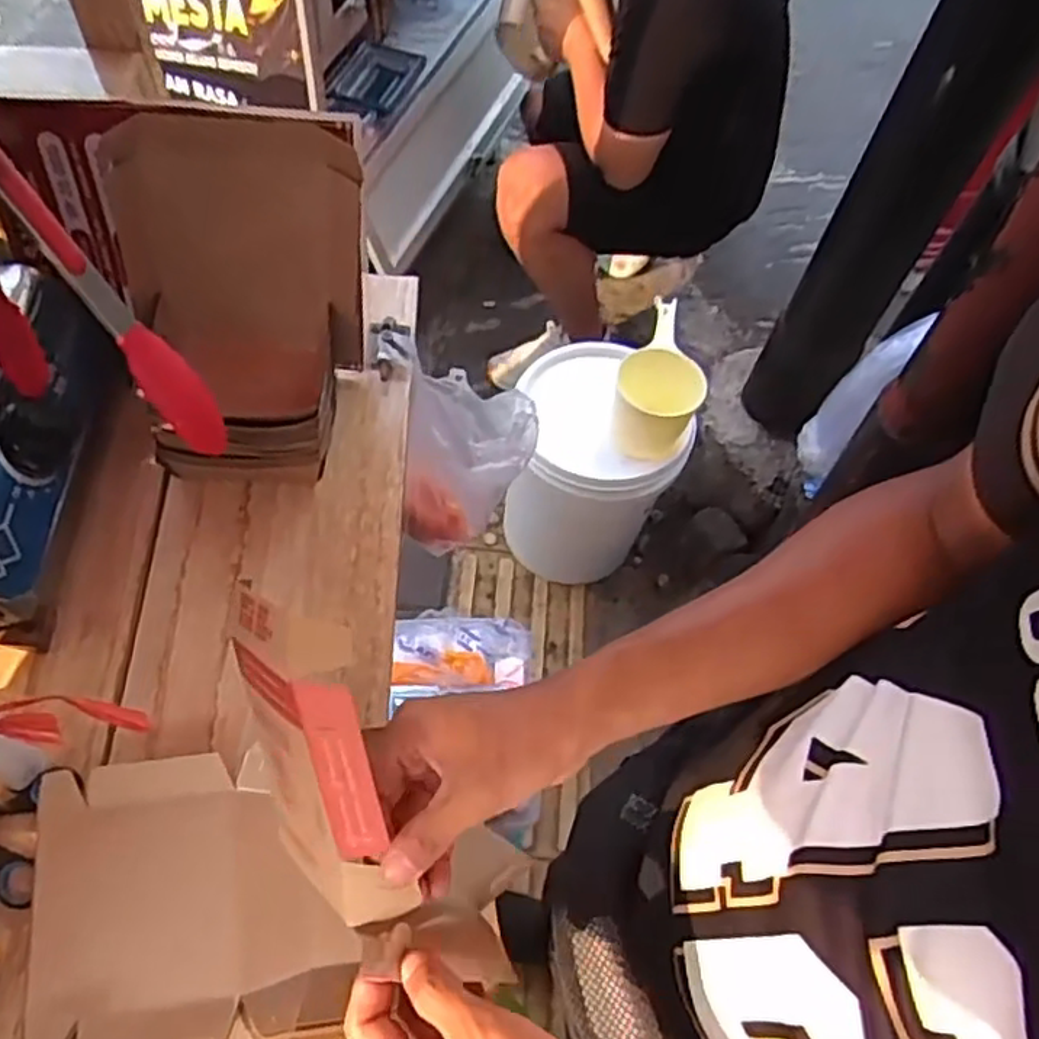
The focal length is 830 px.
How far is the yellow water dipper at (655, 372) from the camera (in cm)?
132.5
